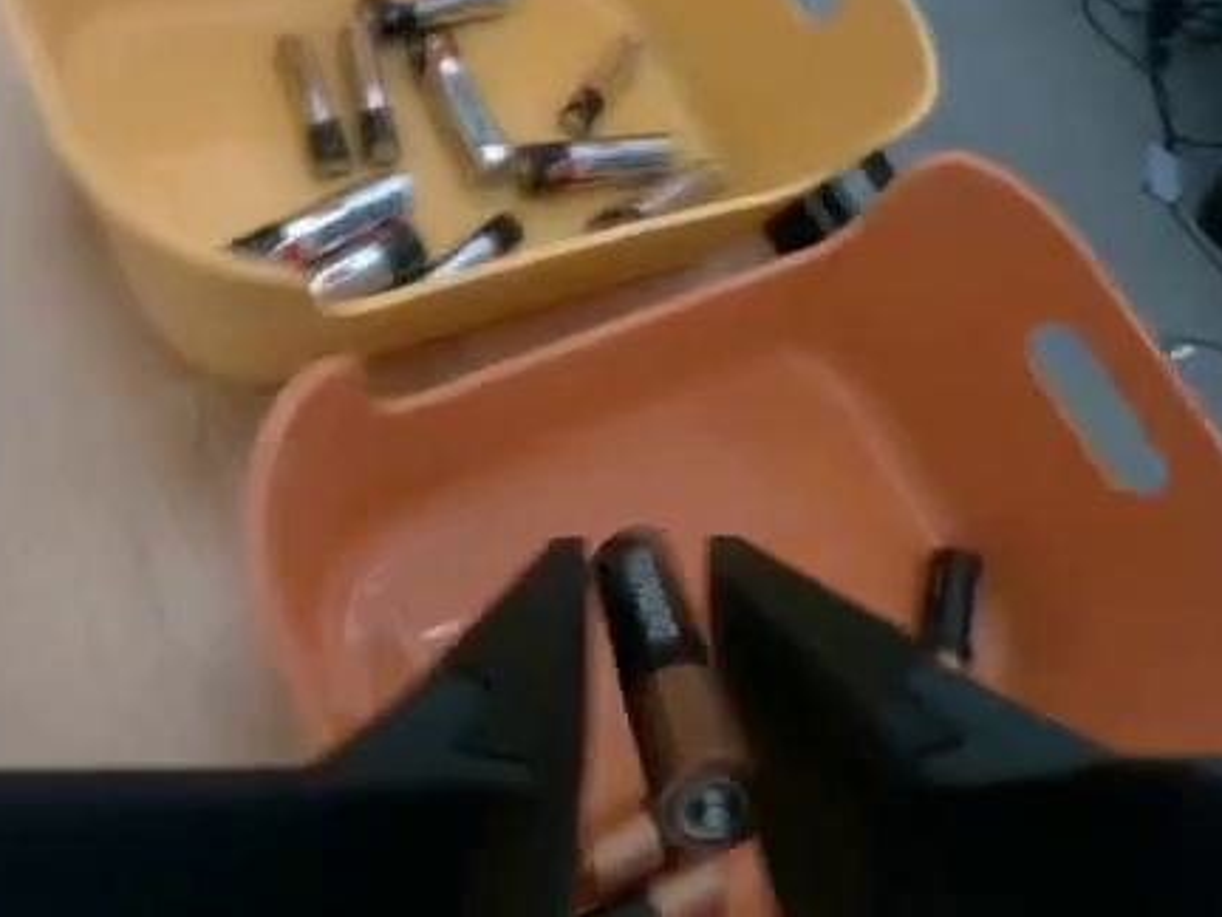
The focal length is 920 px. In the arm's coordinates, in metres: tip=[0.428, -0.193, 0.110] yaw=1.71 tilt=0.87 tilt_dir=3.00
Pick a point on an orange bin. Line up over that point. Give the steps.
Orange bin: pixel (1115, 522)
Going straight down, the gripper lands at: (642, 567)
Offset right in the image ≈ 0.148 m
Offset up in the image ≈ 0.042 m
Image right, in the arm's axes = (cos(yaw), sin(yaw)) = (cos(1.71), sin(1.71)) = (-0.139, 0.990)
Image up, in the arm's axes = (-sin(yaw), cos(yaw)) = (-0.990, -0.139)
Move = offset right * image right + offset up * image up = 0.148 * (-0.139, 0.990) + 0.042 * (-0.990, -0.139) = (-0.062, 0.141) m
Goal = tip + move = (0.428, -0.193) + (-0.062, 0.141) = (0.366, -0.052) m
Length of the move = sqrt((-0.062)^2 + 0.141^2) = 0.154 m
Lined up already (within 0.02 m)? 0.154 >= 0.02, so no
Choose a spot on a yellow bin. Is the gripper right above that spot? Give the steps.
Yellow bin: pixel (154, 38)
Going straight down, the gripper lands at: (642, 567)
Offset right in the image ≈ -0.090 m
Offset up in the image ≈ 0.160 m
Image right, in the arm's axes = (cos(yaw), sin(yaw)) = (cos(1.71), sin(1.71)) = (-0.139, 0.990)
Image up, in the arm's axes = (-sin(yaw), cos(yaw)) = (-0.990, -0.139)
Move = offset right * image right + offset up * image up = -0.090 * (-0.139, 0.990) + 0.160 * (-0.990, -0.139) = (-0.146, -0.111) m
Goal = tip + move = (0.428, -0.193) + (-0.146, -0.111) = (0.282, -0.304) m
Length of the move = sqrt((-0.146)^2 + (-0.111)^2) = 0.183 m
Lined up (within 0.02 m)? 0.183 >= 0.02, so no
